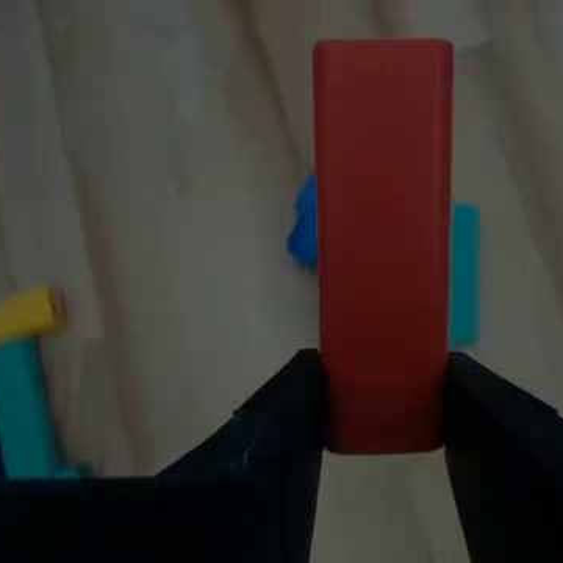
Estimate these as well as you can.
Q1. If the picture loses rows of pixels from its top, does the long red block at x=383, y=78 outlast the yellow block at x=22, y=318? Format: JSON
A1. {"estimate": "no"}

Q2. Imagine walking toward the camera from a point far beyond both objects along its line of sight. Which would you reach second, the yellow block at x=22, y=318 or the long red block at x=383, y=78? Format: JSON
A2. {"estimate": "the long red block"}

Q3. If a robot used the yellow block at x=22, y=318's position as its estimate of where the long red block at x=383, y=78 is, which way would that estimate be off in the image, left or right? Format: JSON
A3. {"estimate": "left"}

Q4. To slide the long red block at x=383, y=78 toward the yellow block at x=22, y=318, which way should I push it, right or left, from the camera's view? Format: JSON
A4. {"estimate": "left"}

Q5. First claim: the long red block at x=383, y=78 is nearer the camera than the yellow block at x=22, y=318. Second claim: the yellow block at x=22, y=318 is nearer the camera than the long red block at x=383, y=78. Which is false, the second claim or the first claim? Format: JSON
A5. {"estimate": "the second claim"}

